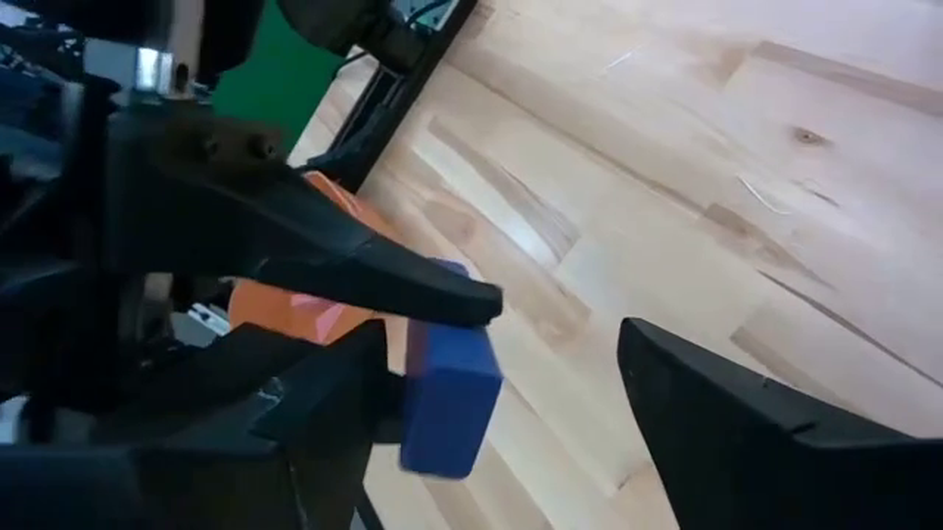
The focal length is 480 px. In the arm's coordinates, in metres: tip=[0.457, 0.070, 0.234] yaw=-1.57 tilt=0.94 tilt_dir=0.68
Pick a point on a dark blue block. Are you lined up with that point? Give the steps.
Dark blue block: pixel (447, 390)
Going straight down, the gripper lands at: (515, 343)
Error right in the image ≈ -0.001 m
Error up in the image ≈ -0.012 m
Image right, in the arm's axes = (cos(yaw), sin(yaw)) = (cos(-1.57), sin(-1.57)) = (0.001, -1.000)
Image up, in the arm's axes = (-sin(yaw), cos(yaw)) = (1.000, 0.001)
Move = error right * image right + error up * image up = -0.001 * (0.001, -1.000) + (-0.012) * (1.000, 0.001) = (-0.012, 0.001) m
Target = tip + move = (0.457, 0.070) + (-0.012, 0.001) = (0.445, 0.071) m
Distance to move = sqrt((-0.012)^2 + 0.001^2) = 0.012 m
Lined up (within 0.02 m)? 0.012 < 0.02, so yes
